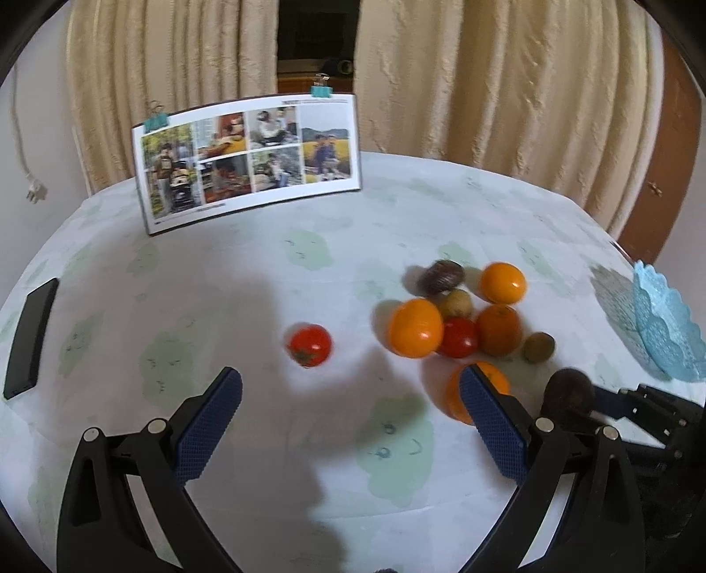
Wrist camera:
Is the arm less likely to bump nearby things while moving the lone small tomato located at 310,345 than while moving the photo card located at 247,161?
yes
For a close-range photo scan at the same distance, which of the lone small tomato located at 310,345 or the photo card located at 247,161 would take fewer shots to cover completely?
the lone small tomato
